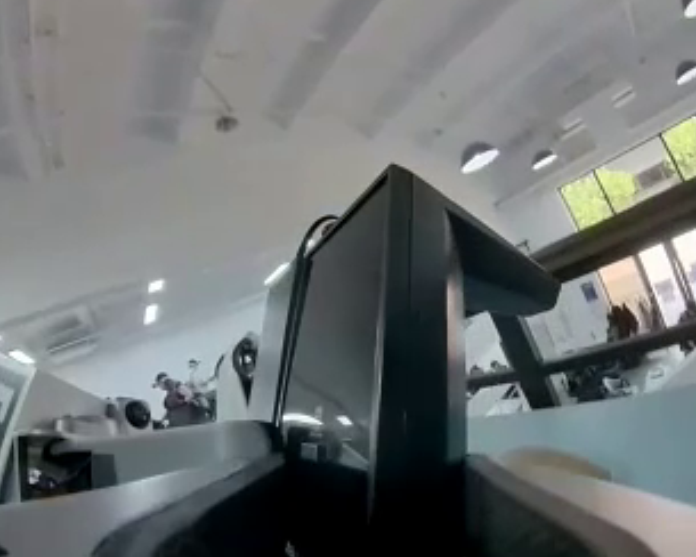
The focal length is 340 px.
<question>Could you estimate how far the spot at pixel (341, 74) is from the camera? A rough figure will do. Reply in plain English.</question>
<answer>Roughly 13 feet from the viewpoint.</answer>
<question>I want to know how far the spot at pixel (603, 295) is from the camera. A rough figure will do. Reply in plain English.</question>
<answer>Roughly 19 feet.</answer>
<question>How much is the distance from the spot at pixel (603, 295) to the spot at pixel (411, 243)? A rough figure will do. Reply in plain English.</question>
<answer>That's roughly 25 feet.</answer>
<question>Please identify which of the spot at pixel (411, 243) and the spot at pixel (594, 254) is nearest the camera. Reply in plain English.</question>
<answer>The spot at pixel (411, 243) is closest.</answer>
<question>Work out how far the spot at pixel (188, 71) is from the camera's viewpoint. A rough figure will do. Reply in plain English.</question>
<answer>Somewhere near 9 feet.</answer>
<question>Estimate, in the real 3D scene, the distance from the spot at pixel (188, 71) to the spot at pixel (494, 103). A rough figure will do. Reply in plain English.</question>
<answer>They're about 14 feet apart.</answer>
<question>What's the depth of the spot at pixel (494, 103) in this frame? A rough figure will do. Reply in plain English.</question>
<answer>Close to 16 feet.</answer>
